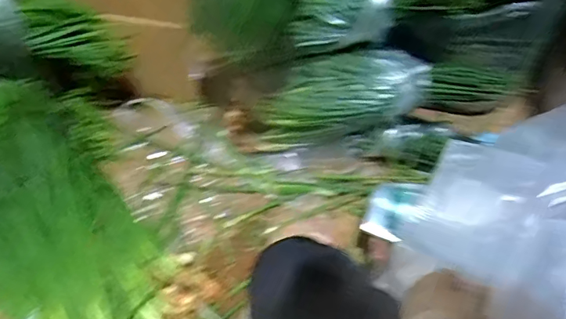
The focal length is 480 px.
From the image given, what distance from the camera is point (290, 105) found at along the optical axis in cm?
94.2

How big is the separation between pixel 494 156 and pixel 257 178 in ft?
1.680

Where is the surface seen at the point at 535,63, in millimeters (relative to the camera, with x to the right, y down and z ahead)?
(504, -190, 949)

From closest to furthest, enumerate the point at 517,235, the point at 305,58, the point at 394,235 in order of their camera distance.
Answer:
the point at 517,235 → the point at 394,235 → the point at 305,58

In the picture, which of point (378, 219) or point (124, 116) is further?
point (124, 116)

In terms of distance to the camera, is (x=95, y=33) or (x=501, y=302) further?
(x=95, y=33)

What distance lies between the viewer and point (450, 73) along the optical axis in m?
0.854

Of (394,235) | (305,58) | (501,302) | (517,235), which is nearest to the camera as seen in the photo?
(501,302)

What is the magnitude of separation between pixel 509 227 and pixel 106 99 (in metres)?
0.889

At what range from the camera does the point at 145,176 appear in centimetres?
104.5

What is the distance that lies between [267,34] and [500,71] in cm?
48.1

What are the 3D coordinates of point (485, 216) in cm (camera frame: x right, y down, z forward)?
(22.9, 6.4, 54.3)

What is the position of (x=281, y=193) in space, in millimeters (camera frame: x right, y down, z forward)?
(-3, 69, 993)

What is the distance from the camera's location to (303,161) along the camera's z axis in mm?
1033

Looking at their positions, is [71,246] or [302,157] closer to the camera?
[71,246]

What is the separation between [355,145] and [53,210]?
0.583 m

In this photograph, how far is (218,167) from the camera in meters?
1.046

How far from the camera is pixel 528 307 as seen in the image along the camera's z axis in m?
0.476

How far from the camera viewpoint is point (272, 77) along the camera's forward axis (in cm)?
96.7

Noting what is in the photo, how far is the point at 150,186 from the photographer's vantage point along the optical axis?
1.026 metres

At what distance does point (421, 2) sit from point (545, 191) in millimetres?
383

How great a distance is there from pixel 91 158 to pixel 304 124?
476 millimetres

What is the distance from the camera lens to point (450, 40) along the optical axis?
0.877 metres
